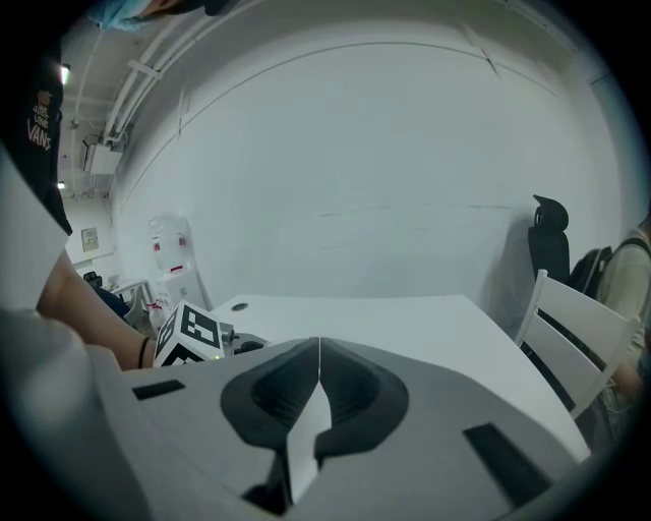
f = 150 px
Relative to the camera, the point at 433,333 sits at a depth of 288 mm.
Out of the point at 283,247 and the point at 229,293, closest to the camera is the point at 283,247.
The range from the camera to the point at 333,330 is 368 mm.
